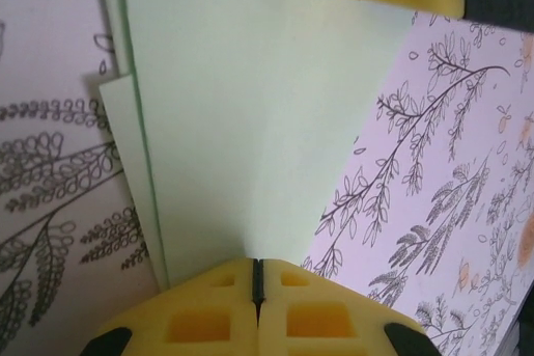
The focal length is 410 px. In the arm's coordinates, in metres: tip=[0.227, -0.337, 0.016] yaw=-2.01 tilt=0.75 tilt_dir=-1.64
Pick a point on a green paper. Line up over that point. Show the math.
Green paper: at (246, 112)
Where the gripper would land: (247, 274)
Error right in the picture ~ -0.001 m
Error up in the picture ~ 0.039 m
Picture right, in the arm's axes = (cos(yaw), sin(yaw)) = (cos(-2.01), sin(-2.01)) = (-0.425, -0.905)
Picture up, in the arm's axes = (-sin(yaw), cos(yaw)) = (0.905, -0.425)
Move = error right * picture right + error up * picture up = -0.001 * (-0.425, -0.905) + 0.039 * (0.905, -0.425) = (0.036, -0.016) m
Goal = tip + move = (0.227, -0.337) + (0.036, -0.016) = (0.263, -0.353) m
Length of the move = sqrt(0.036**2 + (-0.016)**2) = 0.039 m
Lined up before the move (within 0.02 m)? 0.039 >= 0.02, so no
